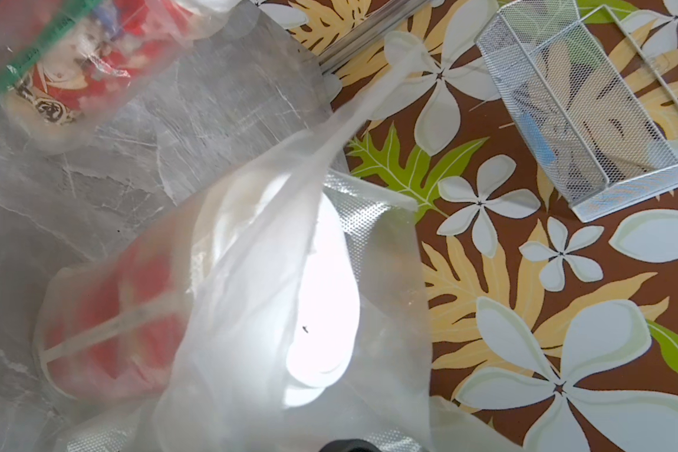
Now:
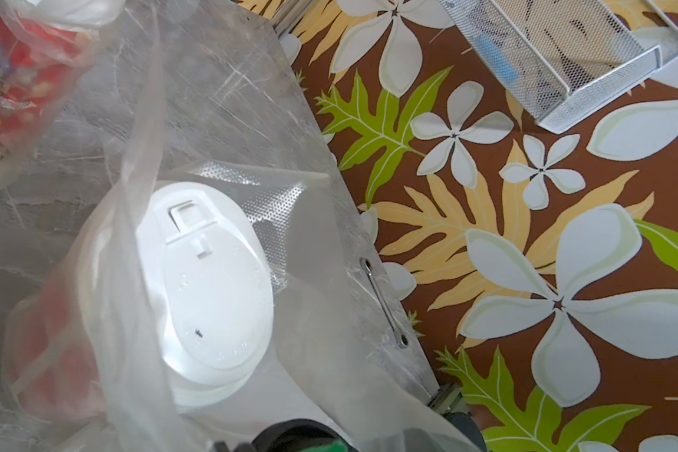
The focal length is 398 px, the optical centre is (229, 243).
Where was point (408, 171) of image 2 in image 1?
[428, 229]
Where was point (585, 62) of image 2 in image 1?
[618, 160]
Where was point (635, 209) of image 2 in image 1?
[648, 310]
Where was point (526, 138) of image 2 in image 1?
[551, 220]
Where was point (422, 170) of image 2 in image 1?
[442, 230]
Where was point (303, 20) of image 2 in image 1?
[348, 64]
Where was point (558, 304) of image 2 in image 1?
[559, 388]
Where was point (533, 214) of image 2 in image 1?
[547, 295]
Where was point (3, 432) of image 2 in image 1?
[24, 399]
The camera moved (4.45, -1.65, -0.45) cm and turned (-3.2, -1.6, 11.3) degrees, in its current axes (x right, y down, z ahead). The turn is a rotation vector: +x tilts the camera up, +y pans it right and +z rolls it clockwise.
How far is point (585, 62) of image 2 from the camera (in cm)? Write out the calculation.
In image 1: (618, 160)
Lens distortion: small, but non-square pixels can throw off triangulation
Estimated depth: about 51.9 cm
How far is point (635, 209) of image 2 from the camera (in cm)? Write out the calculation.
In image 1: (648, 310)
Lens distortion: small
Corrected for the turn = (648, 310) rotated by (3.2, 1.6, -11.3) degrees = (674, 203)
Shift in x = 674 - 635 = 39 px
Pixels from centre = 674 - 229 = 445 px
Depth = (focal length * move right - pixels from centre * move ahead) / shift = (398 * 4.45 - 445 * (-0.45)) / 39 = (1771.1 - (-200.25)) / 39 = 1971.35 / 39 = 50.5 cm
